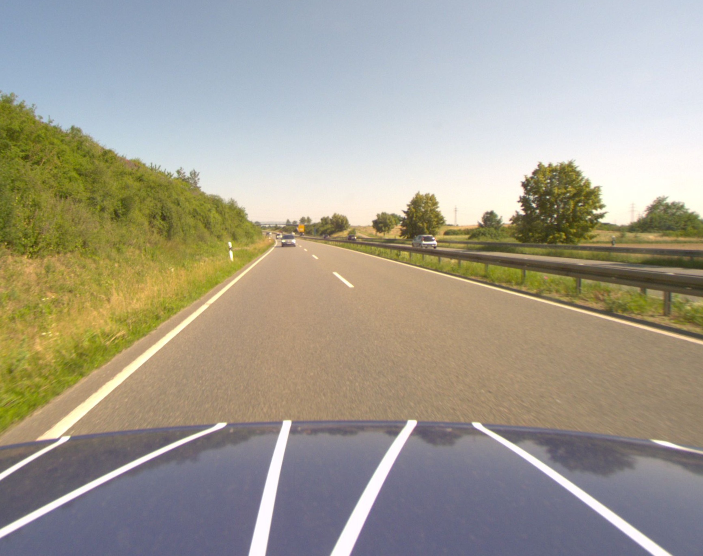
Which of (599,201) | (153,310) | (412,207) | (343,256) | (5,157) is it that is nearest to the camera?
(153,310)

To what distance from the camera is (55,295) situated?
7.98 metres

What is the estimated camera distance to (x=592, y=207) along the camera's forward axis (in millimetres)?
32183

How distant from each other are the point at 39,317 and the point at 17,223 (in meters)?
3.77

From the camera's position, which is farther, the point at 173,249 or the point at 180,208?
the point at 180,208

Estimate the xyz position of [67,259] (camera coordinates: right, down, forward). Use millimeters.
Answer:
(-8767, -501, 10053)

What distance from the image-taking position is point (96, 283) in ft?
32.0

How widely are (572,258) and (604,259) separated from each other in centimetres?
161

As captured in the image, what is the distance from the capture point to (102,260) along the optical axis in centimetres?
1155

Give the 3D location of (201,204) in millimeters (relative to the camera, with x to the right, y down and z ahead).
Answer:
(-13438, -6512, 30546)

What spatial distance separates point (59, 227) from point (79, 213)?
4.30 feet

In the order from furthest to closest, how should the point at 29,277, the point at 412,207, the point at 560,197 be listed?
the point at 412,207, the point at 560,197, the point at 29,277

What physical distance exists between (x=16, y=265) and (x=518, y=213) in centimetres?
3519

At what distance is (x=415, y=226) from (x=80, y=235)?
5368cm

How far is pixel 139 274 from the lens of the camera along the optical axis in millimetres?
12636

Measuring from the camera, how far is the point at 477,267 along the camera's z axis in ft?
48.8

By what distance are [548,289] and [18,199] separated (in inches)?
583

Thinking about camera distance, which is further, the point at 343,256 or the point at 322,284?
the point at 343,256

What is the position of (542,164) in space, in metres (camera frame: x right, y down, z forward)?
(15.07, -9.43, 32.40)

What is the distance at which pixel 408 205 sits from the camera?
60.5m

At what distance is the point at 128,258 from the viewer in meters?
13.4

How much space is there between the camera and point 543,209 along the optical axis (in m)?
32.6

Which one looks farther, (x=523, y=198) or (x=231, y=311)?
(x=523, y=198)
